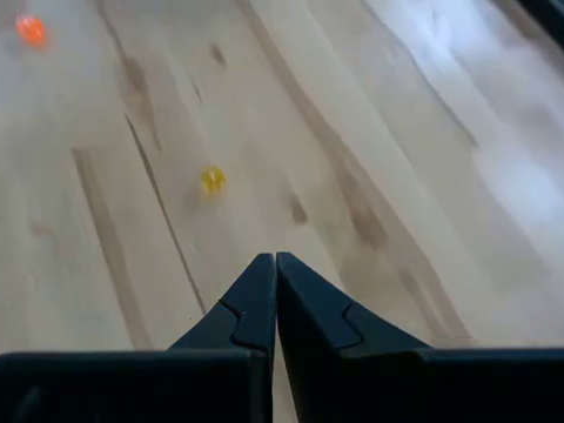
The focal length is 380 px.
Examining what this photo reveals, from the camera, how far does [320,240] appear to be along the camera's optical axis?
0.831ft

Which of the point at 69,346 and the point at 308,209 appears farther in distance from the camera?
the point at 308,209

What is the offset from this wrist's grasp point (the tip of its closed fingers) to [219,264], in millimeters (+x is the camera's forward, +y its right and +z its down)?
(129, -40, 16)

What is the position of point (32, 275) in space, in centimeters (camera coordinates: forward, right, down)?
(21.9, -15.3, 3.9)

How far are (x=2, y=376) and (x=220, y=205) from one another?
22.4 centimetres

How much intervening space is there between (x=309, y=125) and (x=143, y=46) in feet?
0.481

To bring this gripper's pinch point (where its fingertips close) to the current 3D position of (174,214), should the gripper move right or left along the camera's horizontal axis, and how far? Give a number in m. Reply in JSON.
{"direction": "left", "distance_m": 0.071}

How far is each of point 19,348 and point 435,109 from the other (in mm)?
326

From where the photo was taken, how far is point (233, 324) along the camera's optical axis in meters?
0.065

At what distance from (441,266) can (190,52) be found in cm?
24.2

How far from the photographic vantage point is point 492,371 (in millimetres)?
37

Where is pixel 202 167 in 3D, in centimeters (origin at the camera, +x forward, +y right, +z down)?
(26.2, -5.5, -3.0)

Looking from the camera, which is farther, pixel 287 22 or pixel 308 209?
pixel 287 22

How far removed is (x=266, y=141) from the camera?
276mm

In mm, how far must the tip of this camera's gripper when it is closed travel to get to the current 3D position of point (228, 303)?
37

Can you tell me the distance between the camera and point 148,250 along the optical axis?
235 mm

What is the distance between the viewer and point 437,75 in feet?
1.044

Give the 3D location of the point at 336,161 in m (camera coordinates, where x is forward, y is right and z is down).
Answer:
(0.277, 0.038, -0.035)

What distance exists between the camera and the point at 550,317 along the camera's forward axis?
25.5 cm

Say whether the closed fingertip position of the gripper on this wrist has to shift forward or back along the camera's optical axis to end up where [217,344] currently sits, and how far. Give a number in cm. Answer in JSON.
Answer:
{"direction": "back", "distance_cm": 5.1}

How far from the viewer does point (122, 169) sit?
0.253 m

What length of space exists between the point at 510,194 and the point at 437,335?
0.390 feet

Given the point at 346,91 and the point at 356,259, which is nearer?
the point at 356,259

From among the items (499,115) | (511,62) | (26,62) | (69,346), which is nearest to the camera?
(69,346)

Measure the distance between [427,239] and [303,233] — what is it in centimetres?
8.3

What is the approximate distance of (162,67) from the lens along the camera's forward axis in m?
0.289

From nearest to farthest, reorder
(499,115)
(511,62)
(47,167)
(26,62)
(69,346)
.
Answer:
(69,346) < (47,167) < (26,62) < (499,115) < (511,62)
